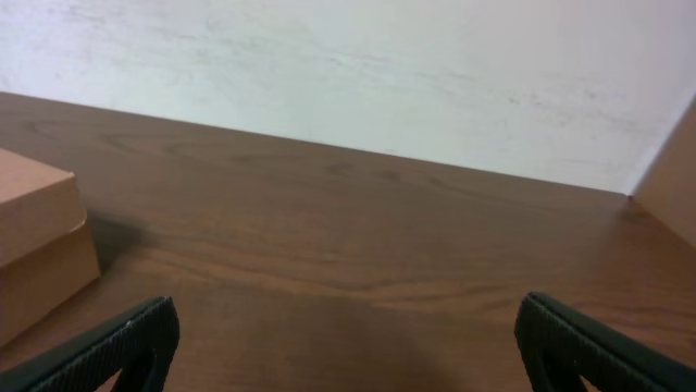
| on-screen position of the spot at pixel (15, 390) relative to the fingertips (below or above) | Below. |
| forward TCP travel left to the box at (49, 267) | 13.1 cm. |
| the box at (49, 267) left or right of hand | Left. |
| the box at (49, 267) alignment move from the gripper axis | 21.1 cm left, 7.9 cm down. |
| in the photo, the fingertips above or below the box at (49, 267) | Below. |
